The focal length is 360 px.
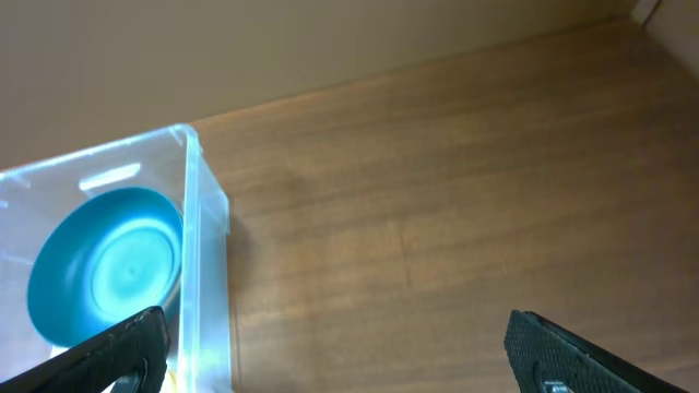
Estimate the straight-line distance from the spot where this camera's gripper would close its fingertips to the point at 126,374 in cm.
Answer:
5.2

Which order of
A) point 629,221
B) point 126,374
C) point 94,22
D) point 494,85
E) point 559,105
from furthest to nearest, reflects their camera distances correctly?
point 494,85 > point 559,105 > point 94,22 > point 629,221 > point 126,374

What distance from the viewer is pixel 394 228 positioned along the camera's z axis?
1.534 ft

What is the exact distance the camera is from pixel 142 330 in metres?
0.082

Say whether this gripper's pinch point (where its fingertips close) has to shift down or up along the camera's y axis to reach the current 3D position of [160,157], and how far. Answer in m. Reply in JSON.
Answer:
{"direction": "up", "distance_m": 0.084}

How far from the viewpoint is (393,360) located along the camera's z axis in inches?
15.13

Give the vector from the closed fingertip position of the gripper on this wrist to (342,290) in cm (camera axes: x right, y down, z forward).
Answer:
(-0.5, 8.2, 33.9)

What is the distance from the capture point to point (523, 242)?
432mm

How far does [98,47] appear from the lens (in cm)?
49.5

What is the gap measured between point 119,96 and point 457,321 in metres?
0.602

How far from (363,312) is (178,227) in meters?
0.253

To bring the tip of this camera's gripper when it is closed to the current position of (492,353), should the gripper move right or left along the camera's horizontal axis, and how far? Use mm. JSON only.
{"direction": "right", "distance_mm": 155}

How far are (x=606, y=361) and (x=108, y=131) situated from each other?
74.6 centimetres

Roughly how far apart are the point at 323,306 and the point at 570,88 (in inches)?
19.59

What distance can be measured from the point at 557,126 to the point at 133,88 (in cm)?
65.5

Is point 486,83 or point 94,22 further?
point 486,83

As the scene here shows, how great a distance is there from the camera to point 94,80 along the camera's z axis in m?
0.537

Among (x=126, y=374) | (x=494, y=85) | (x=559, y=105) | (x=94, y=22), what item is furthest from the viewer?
(x=494, y=85)

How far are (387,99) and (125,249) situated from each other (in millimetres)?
452

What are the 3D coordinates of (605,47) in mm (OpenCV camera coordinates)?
(433, -247, 586)

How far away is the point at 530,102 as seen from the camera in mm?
548

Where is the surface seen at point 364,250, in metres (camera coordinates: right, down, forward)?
(0.023, 0.071, 0.458)

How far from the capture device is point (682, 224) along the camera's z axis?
41.5 centimetres

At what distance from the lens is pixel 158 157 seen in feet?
1.509

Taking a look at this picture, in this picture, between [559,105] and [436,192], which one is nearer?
[436,192]

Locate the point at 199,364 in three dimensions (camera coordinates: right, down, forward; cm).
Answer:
(-12.4, 14.2, 29.7)

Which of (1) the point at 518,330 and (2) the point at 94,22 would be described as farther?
(2) the point at 94,22
